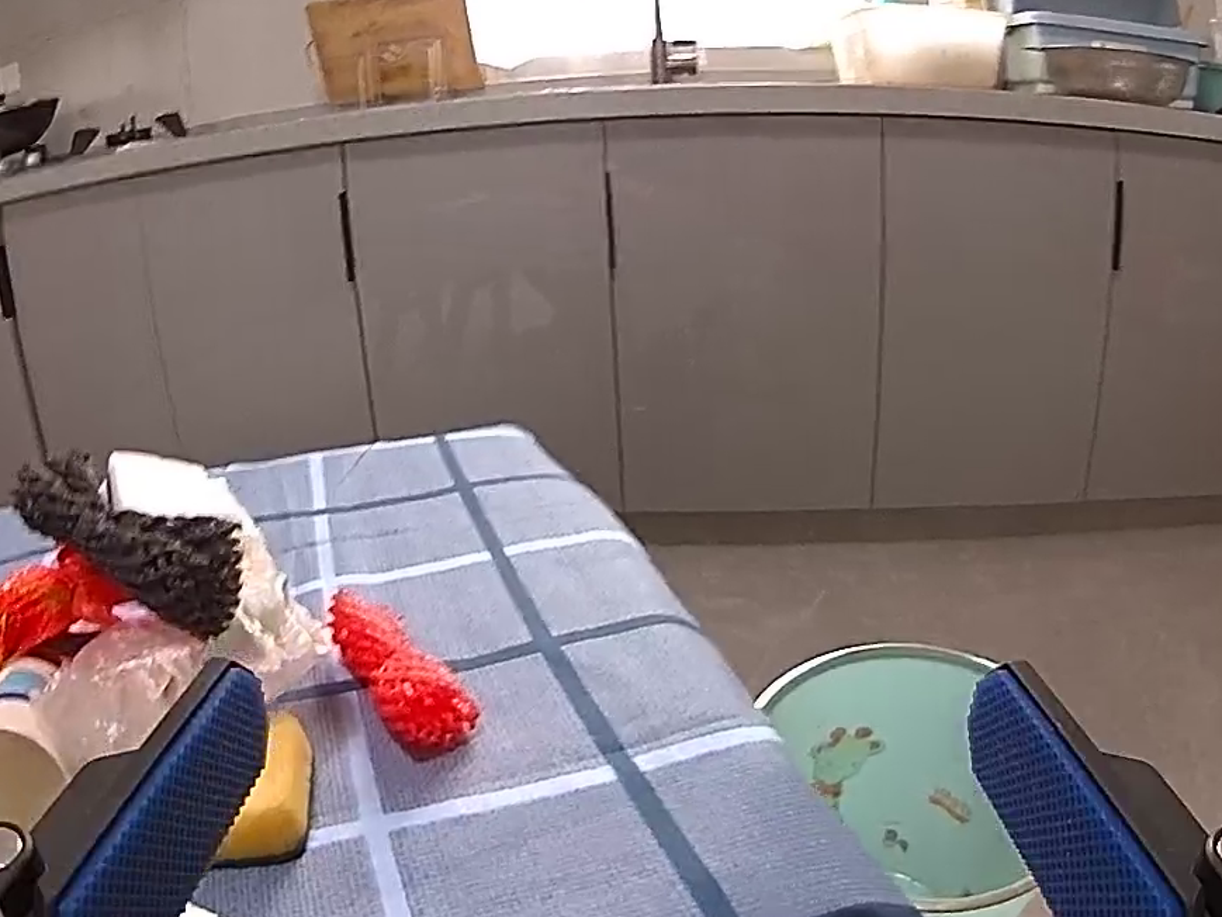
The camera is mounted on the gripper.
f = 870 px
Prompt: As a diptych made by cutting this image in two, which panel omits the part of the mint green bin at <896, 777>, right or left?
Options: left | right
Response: left

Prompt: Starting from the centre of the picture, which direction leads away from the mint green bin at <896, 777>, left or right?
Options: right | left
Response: left

